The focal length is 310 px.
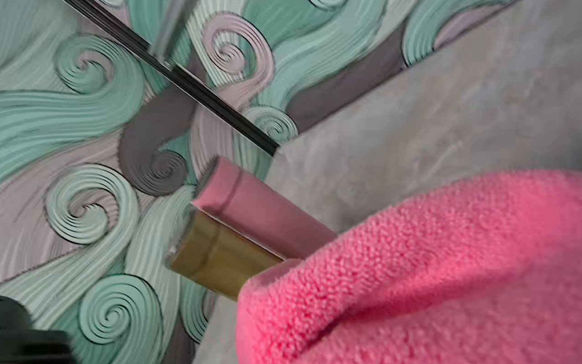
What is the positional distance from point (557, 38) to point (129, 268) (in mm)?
797

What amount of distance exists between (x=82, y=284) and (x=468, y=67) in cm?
77.8

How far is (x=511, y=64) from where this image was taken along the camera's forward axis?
15.70 inches

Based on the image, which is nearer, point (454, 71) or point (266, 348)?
point (266, 348)

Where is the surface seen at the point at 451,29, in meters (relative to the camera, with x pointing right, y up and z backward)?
(0.264, 0.234, -0.544)

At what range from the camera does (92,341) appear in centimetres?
59.3

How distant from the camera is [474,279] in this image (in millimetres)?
71

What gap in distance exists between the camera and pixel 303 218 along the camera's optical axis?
0.391 meters

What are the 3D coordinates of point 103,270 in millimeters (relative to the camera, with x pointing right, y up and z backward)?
(-407, -180, -633)

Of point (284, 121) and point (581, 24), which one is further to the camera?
point (284, 121)

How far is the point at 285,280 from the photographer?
8.0 centimetres

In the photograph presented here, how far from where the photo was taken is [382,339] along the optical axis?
64 mm

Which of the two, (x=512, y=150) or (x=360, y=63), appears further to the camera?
(x=360, y=63)

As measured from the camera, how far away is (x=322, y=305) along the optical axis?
72 millimetres

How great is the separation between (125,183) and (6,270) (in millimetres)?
266

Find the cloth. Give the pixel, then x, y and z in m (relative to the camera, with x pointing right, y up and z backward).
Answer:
[469,310], at (0.036, -0.025, -0.064)

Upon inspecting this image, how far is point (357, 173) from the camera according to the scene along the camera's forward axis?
53.0 cm

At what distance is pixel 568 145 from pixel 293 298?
337 millimetres
